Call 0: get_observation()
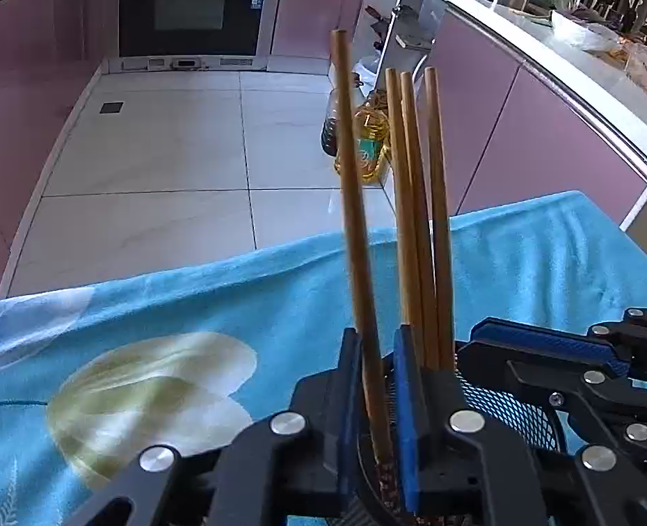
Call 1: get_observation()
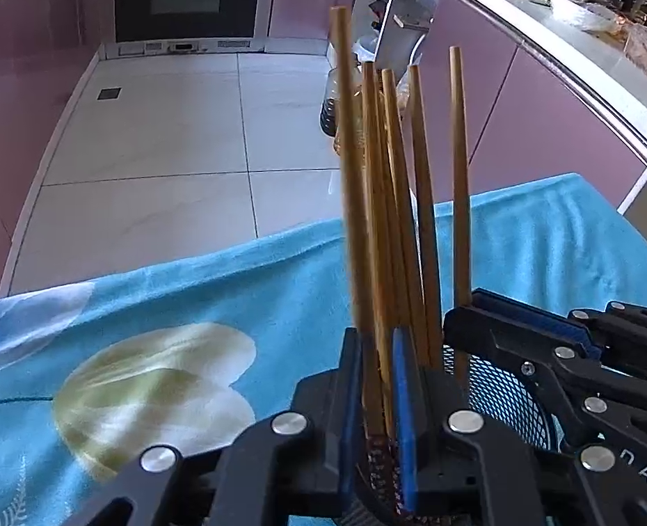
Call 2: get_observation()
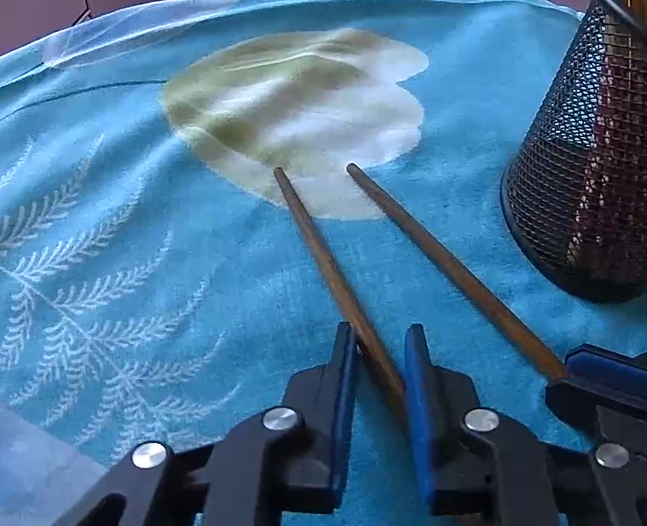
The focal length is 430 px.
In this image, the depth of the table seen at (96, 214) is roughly 15.1 centimetres.
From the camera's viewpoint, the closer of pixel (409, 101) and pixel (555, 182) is pixel (555, 182).
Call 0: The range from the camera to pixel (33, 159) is 118.1 centimetres.
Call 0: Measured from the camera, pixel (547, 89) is 71.2 centimetres away.
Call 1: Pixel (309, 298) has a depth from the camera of 29.0 centimetres.
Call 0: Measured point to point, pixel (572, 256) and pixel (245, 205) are 121.2 centimetres apart.
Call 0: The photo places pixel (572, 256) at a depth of 37.3 centimetres.
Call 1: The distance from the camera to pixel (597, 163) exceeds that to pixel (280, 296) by 32.7 centimetres.
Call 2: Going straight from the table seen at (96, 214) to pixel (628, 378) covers 19.6 centimetres.
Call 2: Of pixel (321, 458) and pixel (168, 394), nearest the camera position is pixel (321, 458).
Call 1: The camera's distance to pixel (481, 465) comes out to 6.7 centimetres.
